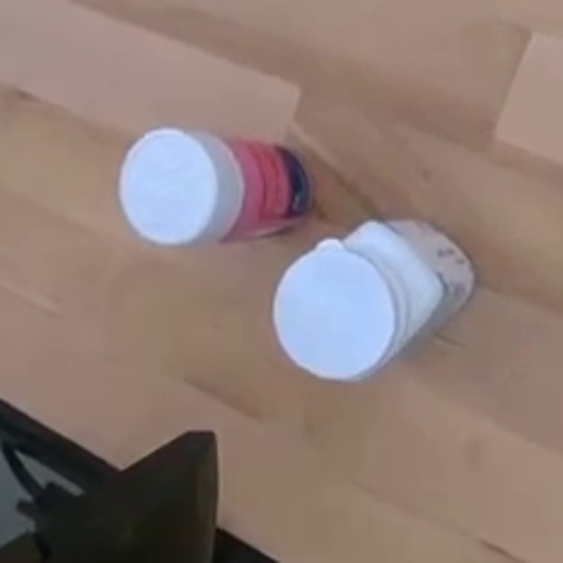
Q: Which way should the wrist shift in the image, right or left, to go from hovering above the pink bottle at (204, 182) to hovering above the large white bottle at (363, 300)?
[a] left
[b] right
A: [b] right
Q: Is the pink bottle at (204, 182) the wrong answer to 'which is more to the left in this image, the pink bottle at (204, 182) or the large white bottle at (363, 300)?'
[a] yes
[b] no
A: [b] no
